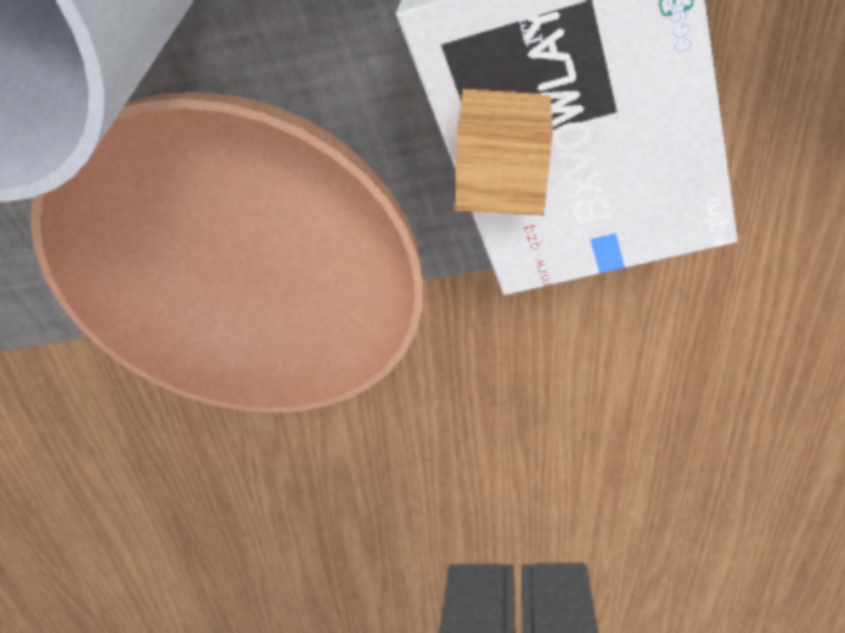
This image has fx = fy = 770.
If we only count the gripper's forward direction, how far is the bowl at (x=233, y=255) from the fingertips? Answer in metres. 0.188 metres or so.
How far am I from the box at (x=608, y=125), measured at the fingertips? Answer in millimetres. 129 millimetres away.
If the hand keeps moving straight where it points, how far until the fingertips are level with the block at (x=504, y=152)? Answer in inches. 4.0 inches.
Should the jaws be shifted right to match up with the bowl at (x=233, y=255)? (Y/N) N
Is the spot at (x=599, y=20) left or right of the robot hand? Right, that's it.
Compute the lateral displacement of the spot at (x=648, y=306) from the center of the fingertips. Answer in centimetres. 5.9 centimetres right, roughly.
